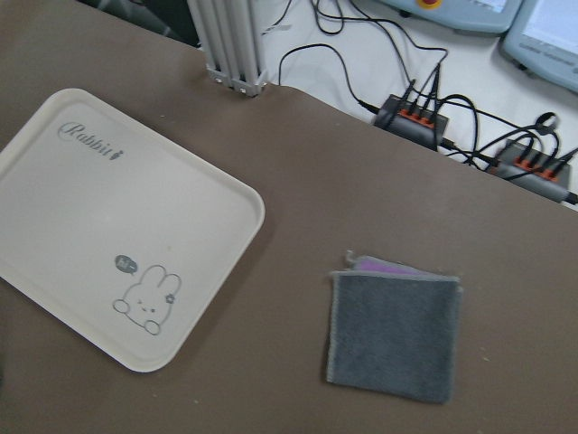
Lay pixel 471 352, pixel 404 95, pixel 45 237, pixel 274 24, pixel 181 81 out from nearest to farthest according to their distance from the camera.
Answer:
pixel 471 352
pixel 45 237
pixel 181 81
pixel 404 95
pixel 274 24

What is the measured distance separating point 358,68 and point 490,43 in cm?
20.7

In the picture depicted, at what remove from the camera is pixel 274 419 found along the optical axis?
16.00 inches

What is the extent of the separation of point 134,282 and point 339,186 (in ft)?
0.810

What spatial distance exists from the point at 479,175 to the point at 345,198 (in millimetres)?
153

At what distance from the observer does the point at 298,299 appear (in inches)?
17.25

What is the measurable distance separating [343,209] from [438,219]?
10.4 cm

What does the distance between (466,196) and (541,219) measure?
83 millimetres

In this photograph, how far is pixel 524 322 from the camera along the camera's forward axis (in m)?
0.425

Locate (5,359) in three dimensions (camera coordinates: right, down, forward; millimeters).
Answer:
(-294, 148, 429)

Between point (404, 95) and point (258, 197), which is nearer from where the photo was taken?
point (258, 197)

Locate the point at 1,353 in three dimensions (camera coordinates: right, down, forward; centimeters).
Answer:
(-30.0, 14.3, 43.1)

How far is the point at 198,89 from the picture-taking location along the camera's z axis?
51.3 centimetres

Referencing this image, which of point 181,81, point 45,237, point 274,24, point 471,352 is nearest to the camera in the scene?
point 471,352

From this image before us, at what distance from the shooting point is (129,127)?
0.499 meters

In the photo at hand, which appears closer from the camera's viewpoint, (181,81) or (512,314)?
(512,314)

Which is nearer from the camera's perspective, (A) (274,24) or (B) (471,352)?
(B) (471,352)

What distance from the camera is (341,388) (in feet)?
1.353

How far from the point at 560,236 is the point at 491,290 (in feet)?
0.326

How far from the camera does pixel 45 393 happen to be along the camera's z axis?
16.49 inches

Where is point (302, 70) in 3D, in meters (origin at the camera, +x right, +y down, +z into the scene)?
(0.020, -0.220, 0.636)

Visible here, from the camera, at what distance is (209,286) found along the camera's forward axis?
0.443 metres

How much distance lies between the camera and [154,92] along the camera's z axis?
514 mm
